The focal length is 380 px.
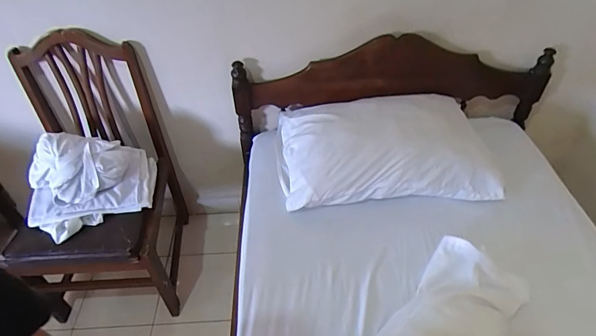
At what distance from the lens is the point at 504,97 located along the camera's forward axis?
1.42 metres

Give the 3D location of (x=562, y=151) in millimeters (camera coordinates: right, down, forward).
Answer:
(1121, -70, 1613)

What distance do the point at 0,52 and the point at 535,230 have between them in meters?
1.91

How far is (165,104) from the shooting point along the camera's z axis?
167.2 centimetres

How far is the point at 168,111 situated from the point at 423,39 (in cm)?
107.8

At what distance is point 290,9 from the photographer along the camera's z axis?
115.8 cm

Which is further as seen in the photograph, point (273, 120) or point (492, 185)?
point (273, 120)

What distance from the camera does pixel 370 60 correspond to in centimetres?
125.2

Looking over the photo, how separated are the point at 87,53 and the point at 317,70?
2.689ft

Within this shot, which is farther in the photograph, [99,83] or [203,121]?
[203,121]

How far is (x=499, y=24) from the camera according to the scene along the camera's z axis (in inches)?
48.76

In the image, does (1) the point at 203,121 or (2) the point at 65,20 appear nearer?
(2) the point at 65,20

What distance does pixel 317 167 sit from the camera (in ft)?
3.71

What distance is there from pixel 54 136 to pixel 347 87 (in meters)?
1.01

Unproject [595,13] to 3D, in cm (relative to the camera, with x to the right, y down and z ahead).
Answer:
(100.2, -52.1, 128.0)

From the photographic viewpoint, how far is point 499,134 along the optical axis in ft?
4.55

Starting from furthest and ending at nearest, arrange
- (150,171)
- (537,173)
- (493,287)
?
1. (150,171)
2. (537,173)
3. (493,287)

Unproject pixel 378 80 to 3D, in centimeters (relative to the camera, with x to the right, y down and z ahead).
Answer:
(27.7, -30.0, 130.1)

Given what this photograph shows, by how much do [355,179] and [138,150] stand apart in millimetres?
830

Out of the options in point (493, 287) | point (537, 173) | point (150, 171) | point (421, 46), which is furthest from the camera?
point (150, 171)

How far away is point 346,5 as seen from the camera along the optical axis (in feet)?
3.75

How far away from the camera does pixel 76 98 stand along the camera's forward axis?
141.7 cm

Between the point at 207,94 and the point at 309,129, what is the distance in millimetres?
608
